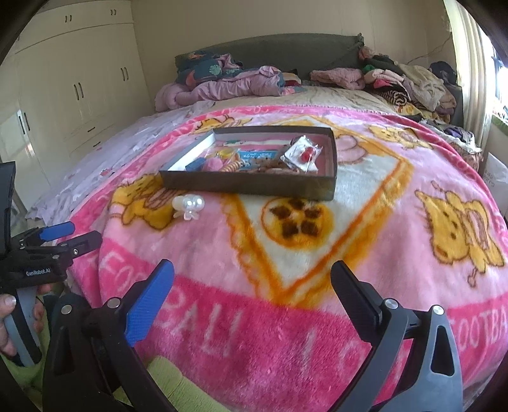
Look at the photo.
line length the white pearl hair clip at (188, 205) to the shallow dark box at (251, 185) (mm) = 94
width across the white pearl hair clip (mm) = 44
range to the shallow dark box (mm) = 283
